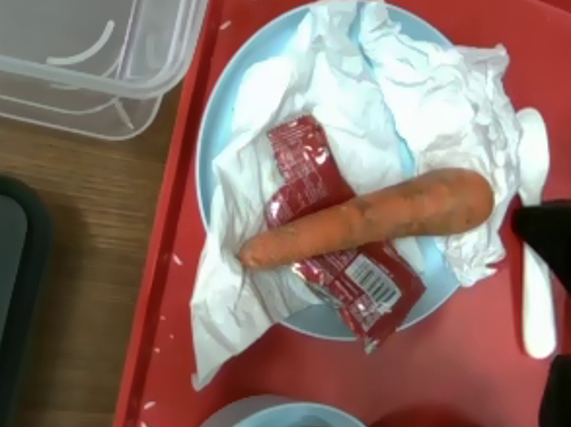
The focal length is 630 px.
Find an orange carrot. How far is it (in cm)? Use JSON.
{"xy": [441, 203], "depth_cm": 33.6}
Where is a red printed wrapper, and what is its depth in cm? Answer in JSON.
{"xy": [363, 277], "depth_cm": 34.3}
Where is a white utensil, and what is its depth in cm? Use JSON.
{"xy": [532, 149], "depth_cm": 38.5}
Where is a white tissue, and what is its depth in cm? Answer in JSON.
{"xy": [437, 84], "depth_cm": 35.4}
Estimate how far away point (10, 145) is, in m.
0.306
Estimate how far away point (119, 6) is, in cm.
31.7
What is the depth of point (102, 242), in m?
0.320
